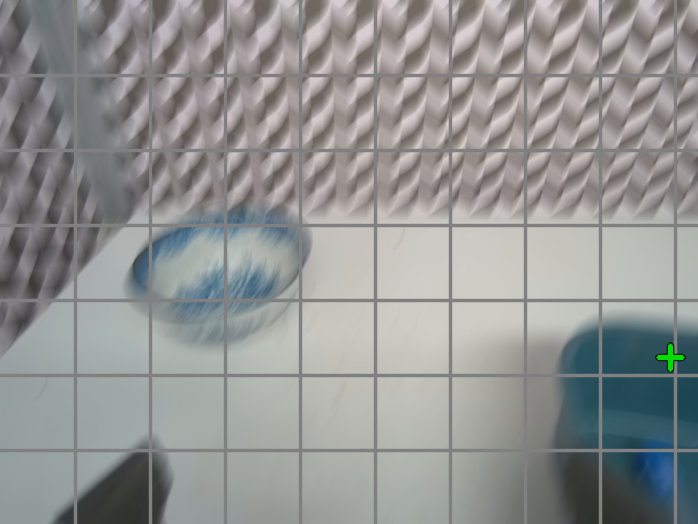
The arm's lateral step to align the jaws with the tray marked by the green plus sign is 18.3 cm to the right.
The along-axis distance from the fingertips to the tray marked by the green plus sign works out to 10.7 cm.
